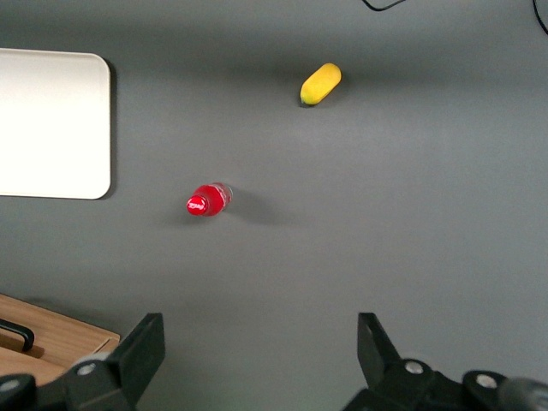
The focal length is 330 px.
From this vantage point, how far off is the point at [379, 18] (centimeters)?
~61.5 cm
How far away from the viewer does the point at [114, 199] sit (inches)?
~25.0 in
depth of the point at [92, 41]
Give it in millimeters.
~603 mm
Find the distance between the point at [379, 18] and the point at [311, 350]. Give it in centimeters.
~66.6 cm
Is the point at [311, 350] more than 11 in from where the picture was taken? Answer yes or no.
yes
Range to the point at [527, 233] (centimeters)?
~66.6 cm
